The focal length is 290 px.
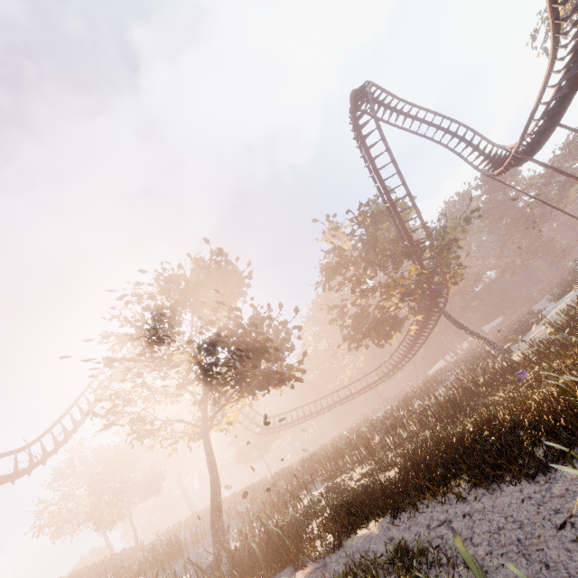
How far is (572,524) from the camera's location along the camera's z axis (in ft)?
11.6

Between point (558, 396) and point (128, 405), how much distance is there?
16.2 metres

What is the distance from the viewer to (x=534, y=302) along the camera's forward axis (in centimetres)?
6481

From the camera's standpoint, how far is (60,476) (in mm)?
43594

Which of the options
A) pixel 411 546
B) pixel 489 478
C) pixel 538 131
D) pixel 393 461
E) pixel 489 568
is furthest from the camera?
pixel 538 131

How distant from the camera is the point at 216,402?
1459cm

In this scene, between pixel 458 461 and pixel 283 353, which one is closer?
pixel 458 461

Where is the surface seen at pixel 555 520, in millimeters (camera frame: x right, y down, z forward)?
(3456, 3000, 3742)

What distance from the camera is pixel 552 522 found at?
376 cm

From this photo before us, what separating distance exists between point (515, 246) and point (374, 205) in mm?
71240

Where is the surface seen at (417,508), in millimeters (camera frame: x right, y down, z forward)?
(2889, 4937, 6488)

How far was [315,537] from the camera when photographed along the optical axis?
28.4 ft

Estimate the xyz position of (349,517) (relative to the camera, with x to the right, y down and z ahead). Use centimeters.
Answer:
(174, 659, 835)

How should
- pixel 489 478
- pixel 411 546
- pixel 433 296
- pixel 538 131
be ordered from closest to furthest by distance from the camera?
pixel 411 546, pixel 489 478, pixel 538 131, pixel 433 296

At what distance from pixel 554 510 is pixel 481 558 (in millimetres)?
1180

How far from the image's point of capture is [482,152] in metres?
26.3

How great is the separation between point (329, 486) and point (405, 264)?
66371mm

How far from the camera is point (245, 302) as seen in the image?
20.9 m

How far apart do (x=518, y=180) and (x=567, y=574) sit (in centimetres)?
8152

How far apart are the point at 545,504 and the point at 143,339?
53.2 ft

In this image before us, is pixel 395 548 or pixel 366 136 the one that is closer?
pixel 395 548

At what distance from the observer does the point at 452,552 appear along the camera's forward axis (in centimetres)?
448

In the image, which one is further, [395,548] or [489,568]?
[395,548]
